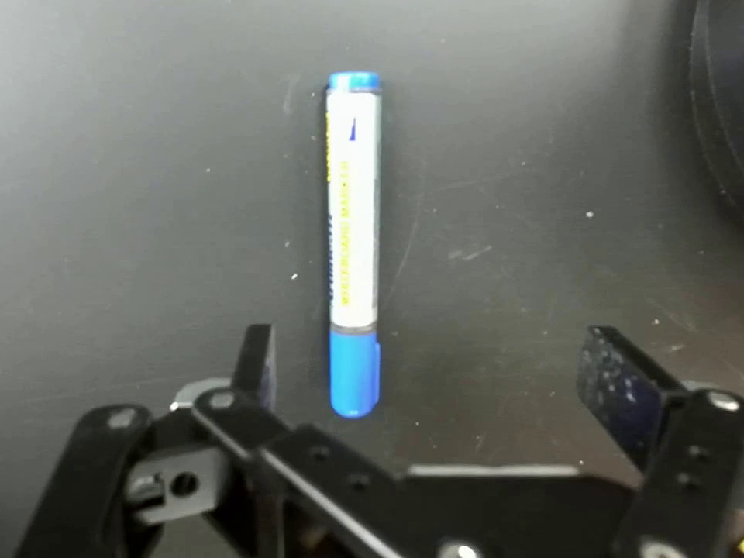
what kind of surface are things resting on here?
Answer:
it's a dark, smooth surface with some small specks and scuffs on it.
The pen near (353,225) — depth? (in cm)
Answer:
20.3
Is the breadth of the pen near (353,225) smaller than 0.8 cm? True or false?
Answer:
False
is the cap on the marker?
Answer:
yes, the marker has its cap on.
What's the physical length of the pen near (353,225)? (in cm)
Answer:
13.0
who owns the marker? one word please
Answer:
unknown
